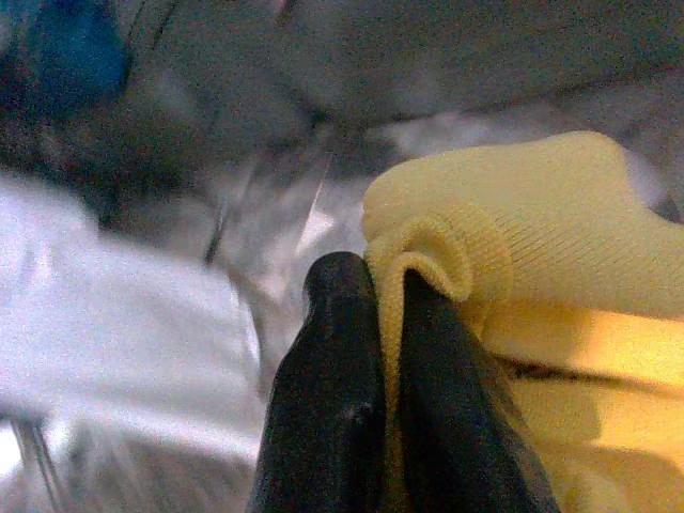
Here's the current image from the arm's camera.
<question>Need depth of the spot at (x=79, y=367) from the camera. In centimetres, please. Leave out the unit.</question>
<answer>57.7</answer>
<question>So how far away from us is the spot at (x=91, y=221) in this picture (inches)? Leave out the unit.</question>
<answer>30.0</answer>
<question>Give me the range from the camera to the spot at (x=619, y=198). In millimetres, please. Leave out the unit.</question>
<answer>96</answer>
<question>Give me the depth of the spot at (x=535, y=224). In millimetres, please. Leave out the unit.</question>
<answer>83</answer>
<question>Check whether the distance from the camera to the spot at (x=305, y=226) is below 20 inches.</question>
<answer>No</answer>
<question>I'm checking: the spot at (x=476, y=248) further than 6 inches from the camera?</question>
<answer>No</answer>
